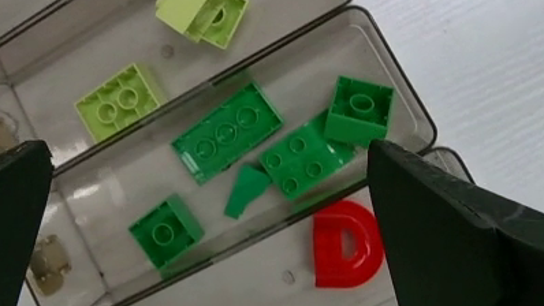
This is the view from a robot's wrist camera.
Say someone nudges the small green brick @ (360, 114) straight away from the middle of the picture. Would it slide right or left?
right

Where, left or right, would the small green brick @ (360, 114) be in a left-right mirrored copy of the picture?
left

